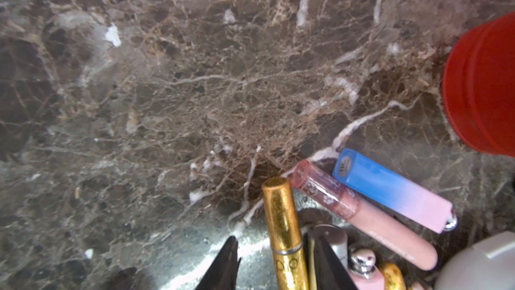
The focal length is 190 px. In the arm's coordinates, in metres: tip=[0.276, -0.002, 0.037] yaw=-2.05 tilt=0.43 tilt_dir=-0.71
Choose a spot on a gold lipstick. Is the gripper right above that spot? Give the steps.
Gold lipstick: pixel (282, 221)
Where the gripper would land: (273, 214)
Offset right in the image ≈ 0.005 m
Offset up in the image ≈ -0.004 m
Image right, in the arm's axes = (cos(yaw), sin(yaw)) = (cos(-2.05), sin(-2.05)) = (-0.461, -0.887)
Image up, in the arm's axes = (-sin(yaw), cos(yaw)) = (0.887, -0.461)
Move = offset right × image right + offset up × image up = 0.005 × (-0.461, -0.887) + (-0.004) × (0.887, -0.461) = (-0.006, -0.003) m
New position = tip + move = (0.276, -0.002) + (-0.006, -0.003) = (0.270, -0.005) m
Length of the move = √((-0.006)² + (-0.003)²) = 0.007 m
Lined up (within 0.02 m)? 0.007 < 0.02, so yes
